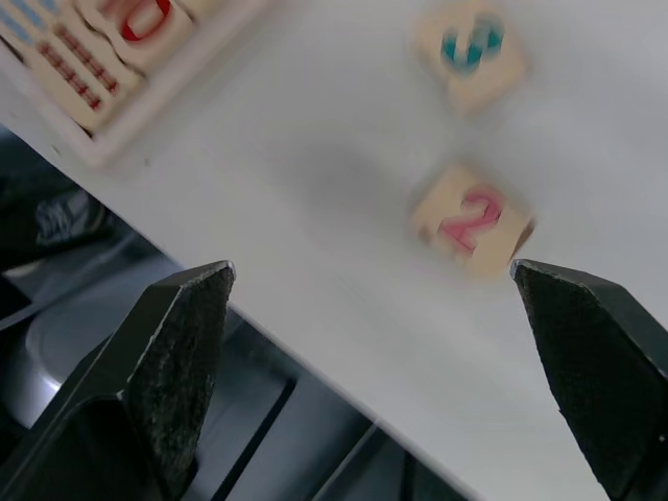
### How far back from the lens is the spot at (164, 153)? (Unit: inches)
It's about 5.8 inches away.

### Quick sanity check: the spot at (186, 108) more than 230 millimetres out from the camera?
no

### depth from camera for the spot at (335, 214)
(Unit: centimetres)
Its depth is about 14.6 centimetres.

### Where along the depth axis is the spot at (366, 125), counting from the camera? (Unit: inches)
Approximately 5.7 inches.

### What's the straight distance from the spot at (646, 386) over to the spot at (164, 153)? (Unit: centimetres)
Somewhere around 14.9 centimetres.

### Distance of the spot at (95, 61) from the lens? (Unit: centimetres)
Roughly 14.4 centimetres.

